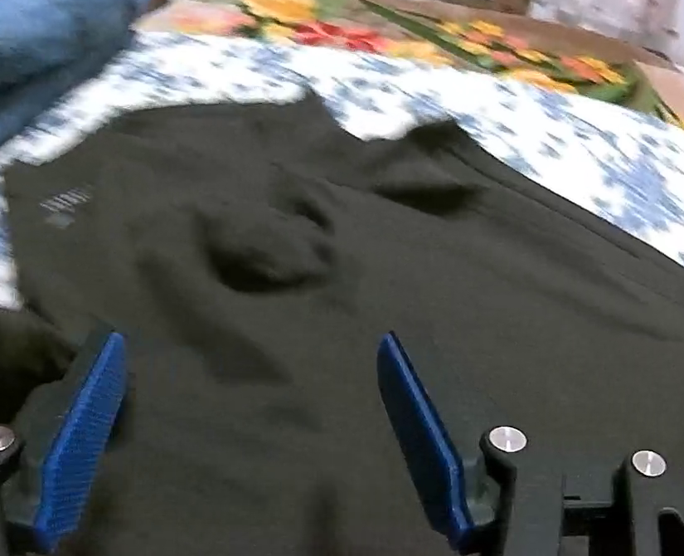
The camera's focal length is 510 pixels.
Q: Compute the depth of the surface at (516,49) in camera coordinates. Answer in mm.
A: 1060
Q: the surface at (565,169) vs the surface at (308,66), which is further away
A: surface at (308,66)
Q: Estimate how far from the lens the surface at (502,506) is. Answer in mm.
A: 71
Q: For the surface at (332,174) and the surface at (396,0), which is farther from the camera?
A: surface at (396,0)
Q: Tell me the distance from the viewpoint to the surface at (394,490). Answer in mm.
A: 166
